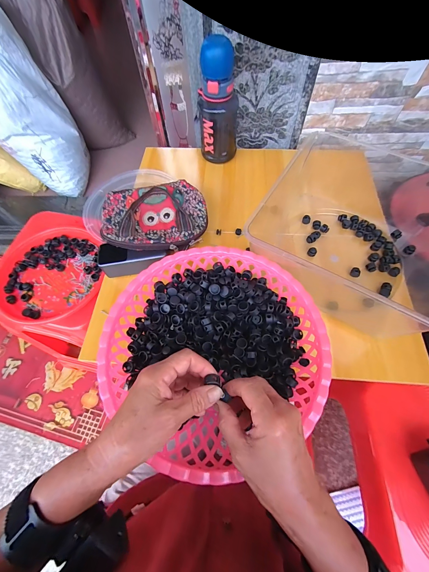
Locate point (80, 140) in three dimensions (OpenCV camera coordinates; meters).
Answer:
(-0.666, -0.719, 1.215)

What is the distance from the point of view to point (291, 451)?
0.210 metres

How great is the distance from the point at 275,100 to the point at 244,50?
123 mm

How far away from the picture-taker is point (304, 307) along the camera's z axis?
1.172 ft

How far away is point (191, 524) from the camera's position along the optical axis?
10.38 inches

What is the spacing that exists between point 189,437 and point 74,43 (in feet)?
5.118

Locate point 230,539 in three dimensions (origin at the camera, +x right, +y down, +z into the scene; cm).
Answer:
(1.7, 26.2, 25.4)

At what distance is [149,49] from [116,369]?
0.782 m

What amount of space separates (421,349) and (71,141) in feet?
4.999

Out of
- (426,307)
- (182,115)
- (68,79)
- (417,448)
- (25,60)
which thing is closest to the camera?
(417,448)

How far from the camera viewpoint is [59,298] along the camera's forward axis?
0.519 m

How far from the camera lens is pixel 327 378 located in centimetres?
30.8

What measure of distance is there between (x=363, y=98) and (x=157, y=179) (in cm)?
52.9

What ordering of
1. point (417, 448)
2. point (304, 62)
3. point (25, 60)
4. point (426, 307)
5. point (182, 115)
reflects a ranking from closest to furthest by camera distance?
1. point (417, 448)
2. point (426, 307)
3. point (304, 62)
4. point (182, 115)
5. point (25, 60)

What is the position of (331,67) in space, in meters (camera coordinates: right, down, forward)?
(0.251, -0.469, 0.527)

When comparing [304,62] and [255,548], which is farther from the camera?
[304,62]

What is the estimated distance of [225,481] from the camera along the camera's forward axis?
26.7 centimetres

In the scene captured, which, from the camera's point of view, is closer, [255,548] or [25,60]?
[255,548]

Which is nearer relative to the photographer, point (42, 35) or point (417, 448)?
point (417, 448)

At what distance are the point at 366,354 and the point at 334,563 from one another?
0.302 m

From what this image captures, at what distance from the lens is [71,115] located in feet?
3.846

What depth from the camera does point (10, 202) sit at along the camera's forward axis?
48.45 inches

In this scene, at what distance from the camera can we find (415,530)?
0.356 metres
